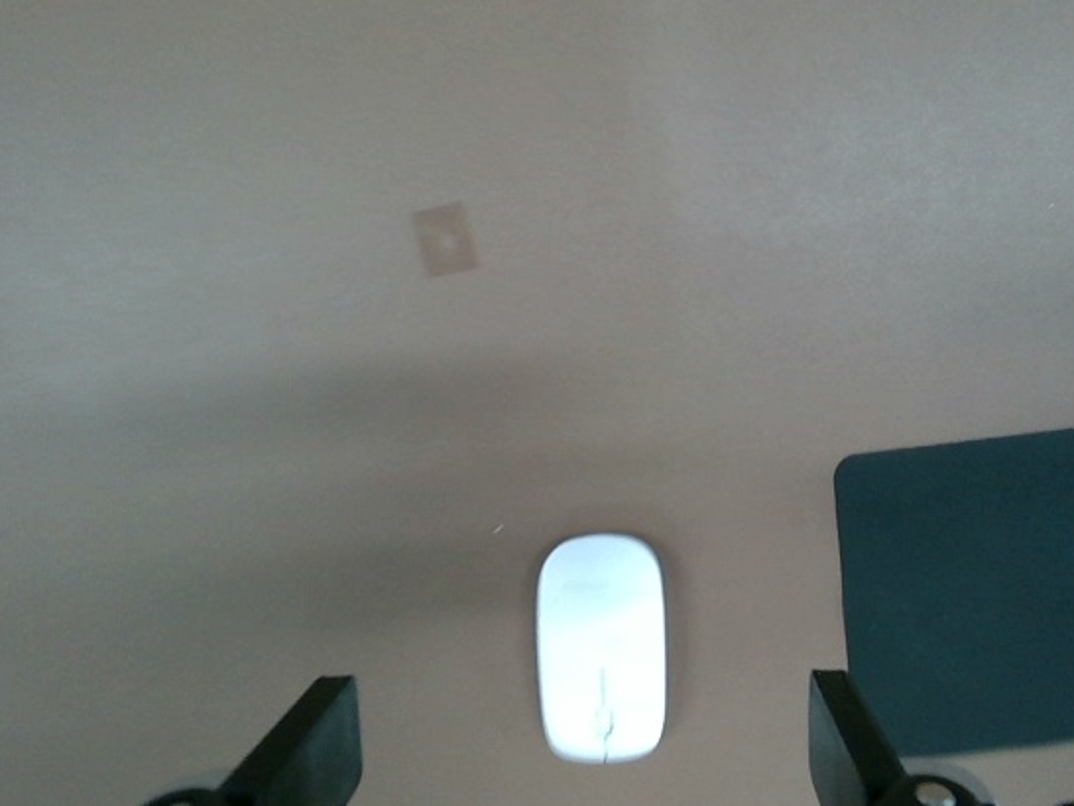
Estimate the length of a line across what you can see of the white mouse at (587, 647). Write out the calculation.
True size ≈ 6.0 cm
Edges: (537, 647), (663, 647)
Size in pixels = 663 - 537 = 126 px
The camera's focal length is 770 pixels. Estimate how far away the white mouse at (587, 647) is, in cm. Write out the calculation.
Distance = focal length * true size / size in pixels = 770 * 6.0 / 126 = 36.7 cm
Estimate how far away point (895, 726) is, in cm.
38.3
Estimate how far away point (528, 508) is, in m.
0.360
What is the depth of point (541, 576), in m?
0.359
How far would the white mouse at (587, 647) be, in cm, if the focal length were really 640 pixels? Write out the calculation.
Distance = focal length * true size / size in pixels = 640 * 6.0 / 126 = 30.5 cm
